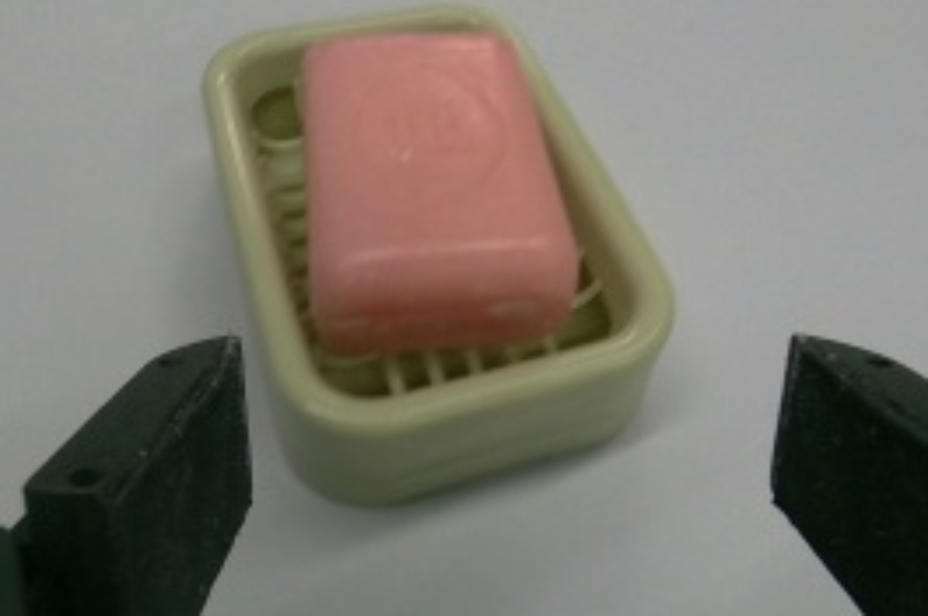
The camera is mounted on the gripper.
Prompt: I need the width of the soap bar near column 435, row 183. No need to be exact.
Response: 5 cm

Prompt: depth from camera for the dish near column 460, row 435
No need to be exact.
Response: 15 cm

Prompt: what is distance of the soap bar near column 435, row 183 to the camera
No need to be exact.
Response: 15 cm

